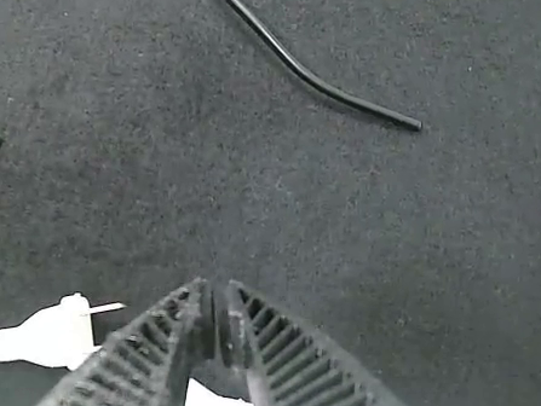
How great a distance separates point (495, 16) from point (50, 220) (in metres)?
0.20

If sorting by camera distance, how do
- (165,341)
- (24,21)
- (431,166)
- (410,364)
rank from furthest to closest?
(24,21) → (431,166) → (410,364) → (165,341)

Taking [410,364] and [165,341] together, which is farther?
[410,364]

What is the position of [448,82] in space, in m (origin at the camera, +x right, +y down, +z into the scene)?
(0.071, -0.048, 0.223)

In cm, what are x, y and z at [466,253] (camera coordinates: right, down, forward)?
(7.0, 1.8, 19.9)

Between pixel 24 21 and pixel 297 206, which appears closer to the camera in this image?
pixel 297 206

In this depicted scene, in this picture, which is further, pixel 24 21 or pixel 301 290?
pixel 24 21

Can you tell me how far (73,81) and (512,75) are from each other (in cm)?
17.5

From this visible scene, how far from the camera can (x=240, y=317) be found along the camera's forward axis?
0.12 metres

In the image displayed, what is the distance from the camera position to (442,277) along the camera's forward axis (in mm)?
195

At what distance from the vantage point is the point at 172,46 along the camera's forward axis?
0.23 meters

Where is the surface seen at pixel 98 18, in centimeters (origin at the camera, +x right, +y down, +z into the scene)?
(-7.2, -7.7, 23.2)

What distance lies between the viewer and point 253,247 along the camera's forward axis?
199mm

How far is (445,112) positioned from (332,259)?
2.95 inches

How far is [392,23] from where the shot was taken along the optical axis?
0.761ft

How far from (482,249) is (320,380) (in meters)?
0.12

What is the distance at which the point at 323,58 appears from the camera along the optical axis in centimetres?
22.6

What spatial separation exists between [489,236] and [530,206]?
0.02m

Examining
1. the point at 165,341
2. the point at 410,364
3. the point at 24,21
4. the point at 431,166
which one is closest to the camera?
the point at 165,341

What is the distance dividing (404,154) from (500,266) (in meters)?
0.05

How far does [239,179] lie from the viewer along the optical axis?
0.21 m

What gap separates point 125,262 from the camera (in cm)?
19.6

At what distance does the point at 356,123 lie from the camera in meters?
0.22
